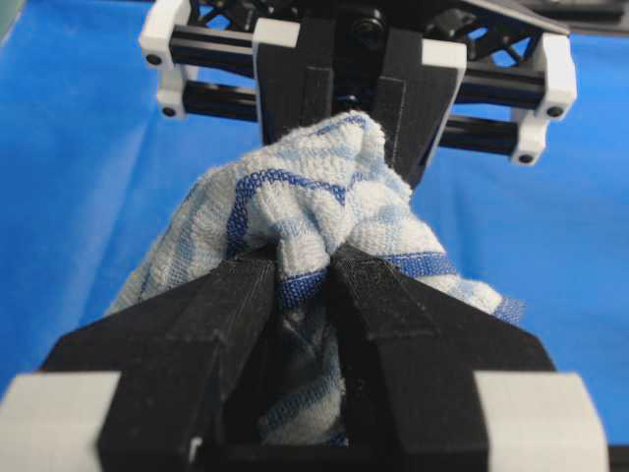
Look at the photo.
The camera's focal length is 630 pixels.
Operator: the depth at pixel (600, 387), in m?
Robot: 0.407 m.
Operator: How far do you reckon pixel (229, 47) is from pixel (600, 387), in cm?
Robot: Around 33.5 cm, point to point.
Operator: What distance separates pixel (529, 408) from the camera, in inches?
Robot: 2.9 in, roughly.
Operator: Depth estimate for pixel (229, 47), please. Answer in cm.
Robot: Roughly 21.6 cm from the viewpoint.
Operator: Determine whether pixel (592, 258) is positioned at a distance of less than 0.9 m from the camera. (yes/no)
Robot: yes
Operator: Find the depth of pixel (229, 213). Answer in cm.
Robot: About 14.1 cm from the camera.
